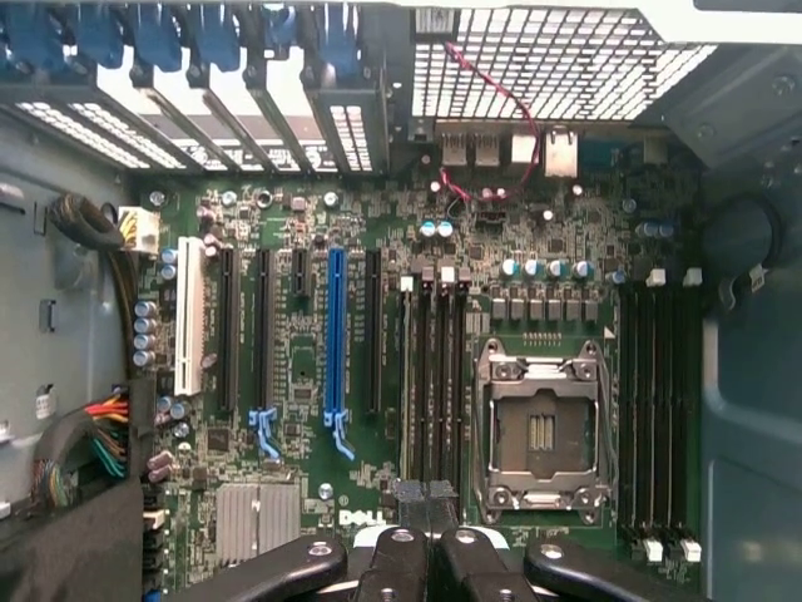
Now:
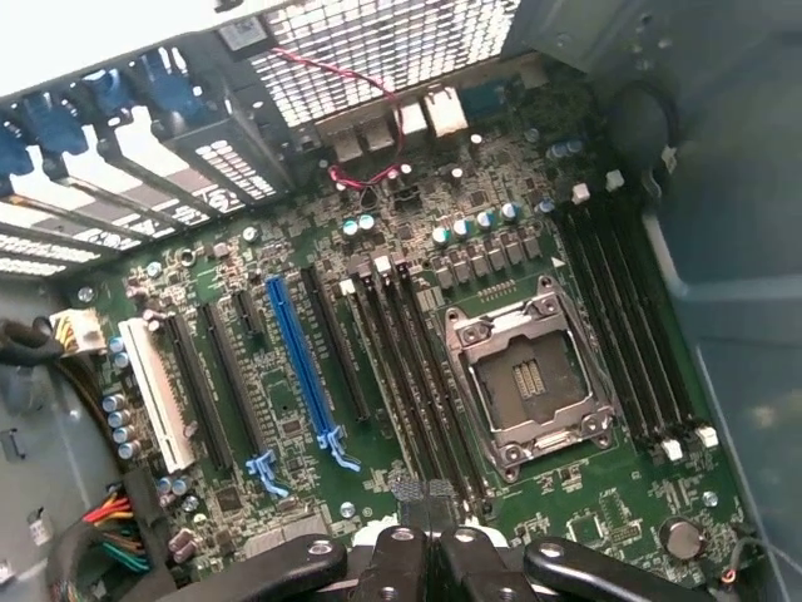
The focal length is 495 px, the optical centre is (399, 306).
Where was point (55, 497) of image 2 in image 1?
[66, 378]
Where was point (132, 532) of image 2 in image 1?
[120, 437]
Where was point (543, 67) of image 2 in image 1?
[667, 146]
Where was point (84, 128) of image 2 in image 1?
[241, 50]
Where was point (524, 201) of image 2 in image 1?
[598, 264]
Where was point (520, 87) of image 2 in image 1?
[636, 157]
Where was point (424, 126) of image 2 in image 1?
[534, 160]
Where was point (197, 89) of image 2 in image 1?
[359, 53]
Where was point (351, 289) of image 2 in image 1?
[410, 287]
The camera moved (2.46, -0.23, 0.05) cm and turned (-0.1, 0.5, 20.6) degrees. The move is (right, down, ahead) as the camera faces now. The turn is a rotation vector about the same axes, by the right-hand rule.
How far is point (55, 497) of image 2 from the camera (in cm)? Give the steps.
In image 1: (66, 378)
Lens distortion: small
Without the rotation = (66, 378) rotated by (0.1, -0.5, -20.6) degrees = (107, 491)
Parallax in x = 107 - 55 = 52 px
Pixels from centre = 107 - 399 = -292 px
Depth = (focal length · move right - pixels from centre · move ahead) / parallax = (495 · 2.46 - (-292) · 0.05) / 52 = (1217.7 - (-14.6)) / 52 = 1232.3 / 52 = 23.7 cm
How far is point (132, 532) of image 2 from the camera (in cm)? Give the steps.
In image 1: (120, 437)
Lens distortion: small
Without the rotation = (120, 437) rotated by (0.1, -0.5, -20.6) degrees = (179, 528)
Parallax in x = 179 - 132 = 47 px
Pixels from centre = 179 - 399 = -220 px
Depth = (focal length · move right - pixels from centre · move ahead) / parallax = (495 · 2.46 - (-220) · 0.05) / 47 = (1217.7 - (-11)) / 47 = 1228.7 / 47 = 26.1 cm
